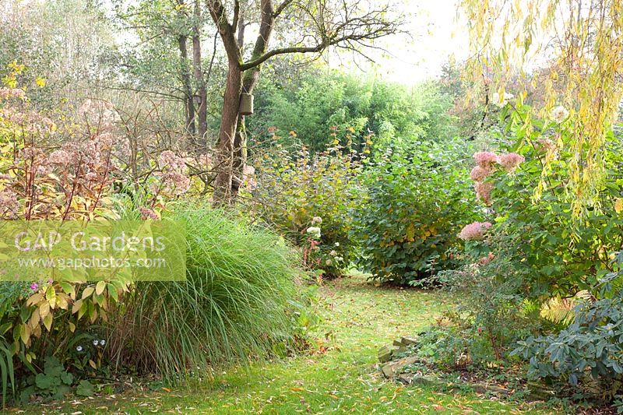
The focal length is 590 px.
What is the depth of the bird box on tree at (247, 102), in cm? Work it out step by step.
Edges: (247, 92), (246, 115)
Actual size ≈ 27.3 cm
Size in the image = √((247 − 246)² + (115 − 92)²) = 23 px
Depth = focal length × actual size / size in the image = 590 × 27.3 / 23 = 700.3 cm
